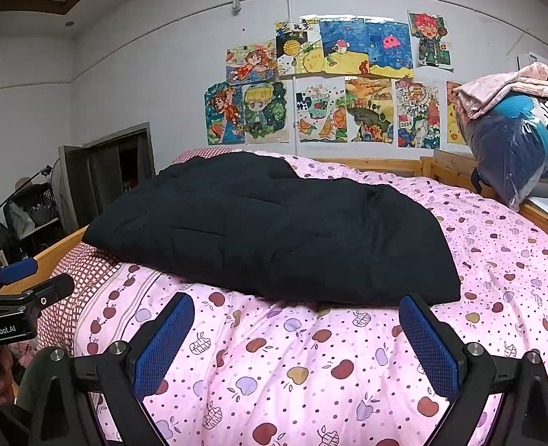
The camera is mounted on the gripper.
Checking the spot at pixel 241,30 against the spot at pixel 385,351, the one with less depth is the spot at pixel 385,351.
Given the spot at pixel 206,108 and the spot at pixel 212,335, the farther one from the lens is the spot at pixel 206,108.
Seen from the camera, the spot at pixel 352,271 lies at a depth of 245mm.
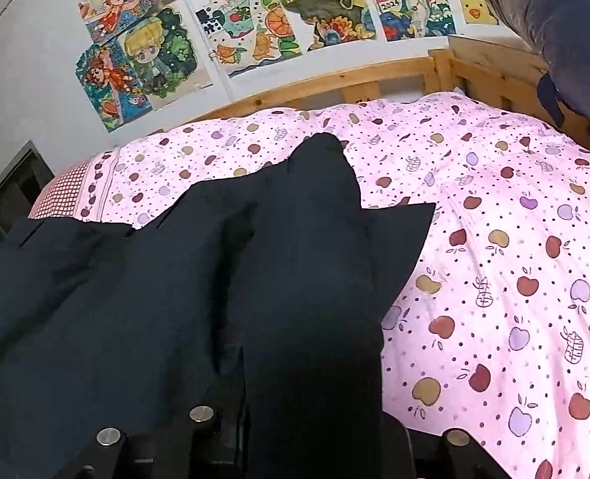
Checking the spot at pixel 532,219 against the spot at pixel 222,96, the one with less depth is the spot at pixel 532,219.
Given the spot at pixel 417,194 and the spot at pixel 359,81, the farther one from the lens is the spot at pixel 359,81.
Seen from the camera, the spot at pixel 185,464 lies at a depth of 54mm.
